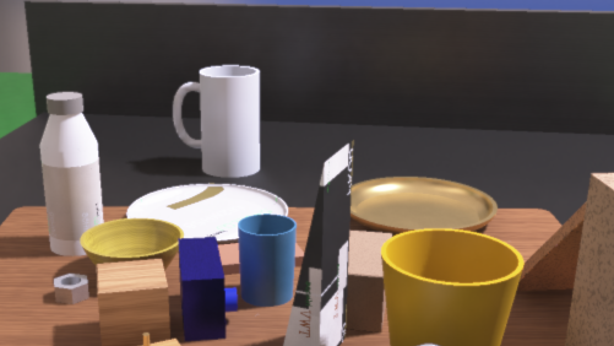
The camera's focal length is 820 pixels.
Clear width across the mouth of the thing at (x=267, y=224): 4.3 centimetres
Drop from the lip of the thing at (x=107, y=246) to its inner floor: 3.1 centimetres
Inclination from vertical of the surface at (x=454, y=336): 8°
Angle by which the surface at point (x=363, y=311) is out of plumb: 0°
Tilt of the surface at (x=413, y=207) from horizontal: 0°
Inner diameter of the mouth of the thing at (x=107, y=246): 8.0 centimetres
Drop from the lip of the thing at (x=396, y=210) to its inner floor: 1.3 centimetres
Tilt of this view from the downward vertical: 72°
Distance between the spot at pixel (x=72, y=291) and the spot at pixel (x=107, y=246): 7.8 centimetres
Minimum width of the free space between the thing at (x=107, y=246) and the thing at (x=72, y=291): 1.2 centimetres
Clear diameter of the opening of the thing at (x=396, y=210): 14.5 centimetres
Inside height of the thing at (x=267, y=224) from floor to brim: 5.8 centimetres
